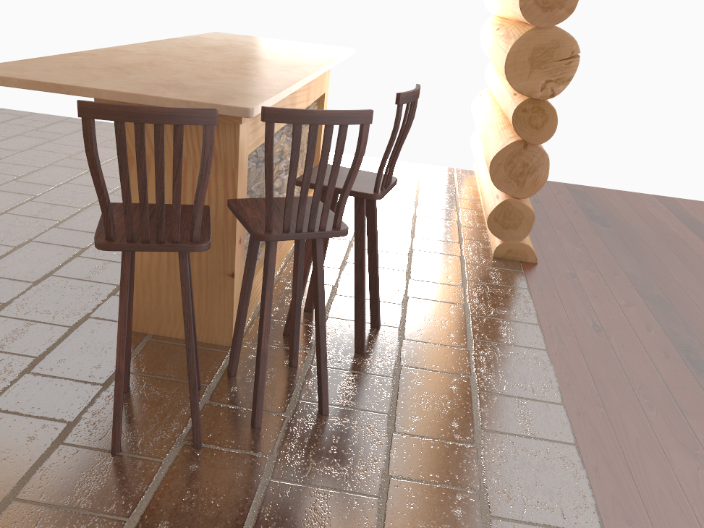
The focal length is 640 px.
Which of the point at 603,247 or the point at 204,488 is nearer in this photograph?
the point at 204,488

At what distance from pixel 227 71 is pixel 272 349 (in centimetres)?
143

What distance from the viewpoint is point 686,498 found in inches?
99.6

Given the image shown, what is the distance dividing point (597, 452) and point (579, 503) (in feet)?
1.20

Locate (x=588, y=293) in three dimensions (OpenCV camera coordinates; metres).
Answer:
(1.59, 0.20, 4.32)

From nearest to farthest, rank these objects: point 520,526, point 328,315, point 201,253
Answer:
1. point 520,526
2. point 201,253
3. point 328,315

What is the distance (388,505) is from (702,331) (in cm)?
263

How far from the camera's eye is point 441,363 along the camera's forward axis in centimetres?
328

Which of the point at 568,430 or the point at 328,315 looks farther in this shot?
the point at 328,315

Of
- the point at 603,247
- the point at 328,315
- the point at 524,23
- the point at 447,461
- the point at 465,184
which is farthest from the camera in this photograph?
the point at 465,184

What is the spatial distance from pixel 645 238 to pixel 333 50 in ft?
10.2

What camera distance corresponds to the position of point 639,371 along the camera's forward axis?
342 centimetres

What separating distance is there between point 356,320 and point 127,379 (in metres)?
1.12

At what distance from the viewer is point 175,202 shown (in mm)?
2102

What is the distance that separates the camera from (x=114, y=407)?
7.81 ft

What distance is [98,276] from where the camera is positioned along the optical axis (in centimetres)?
379

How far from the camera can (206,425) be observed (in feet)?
8.66

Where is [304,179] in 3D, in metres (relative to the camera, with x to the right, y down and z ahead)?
(-0.17, -0.30, 2.27)

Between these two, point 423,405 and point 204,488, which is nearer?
point 204,488

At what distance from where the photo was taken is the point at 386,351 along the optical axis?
333cm

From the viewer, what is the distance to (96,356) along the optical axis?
119 inches

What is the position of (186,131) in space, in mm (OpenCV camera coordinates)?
(-729, -584, 2830)

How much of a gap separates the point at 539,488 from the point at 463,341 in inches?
44.6
